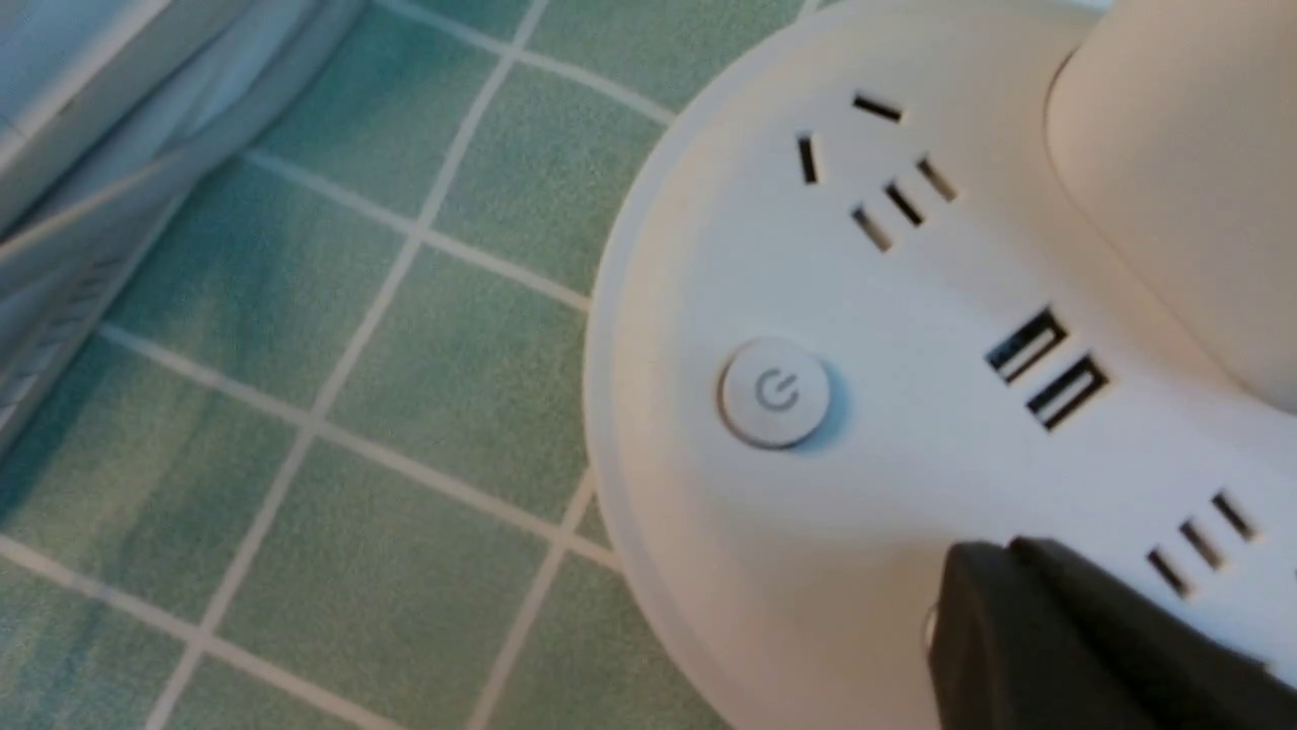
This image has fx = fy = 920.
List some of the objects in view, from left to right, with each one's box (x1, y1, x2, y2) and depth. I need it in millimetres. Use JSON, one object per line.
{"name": "gray cable", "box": [0, 0, 367, 300], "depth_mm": 137}
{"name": "white plastic device", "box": [0, 0, 363, 454], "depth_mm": 149}
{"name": "white round power strip", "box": [585, 0, 1297, 730], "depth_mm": 134}
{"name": "white plastic device", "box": [1048, 0, 1297, 413], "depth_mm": 112}

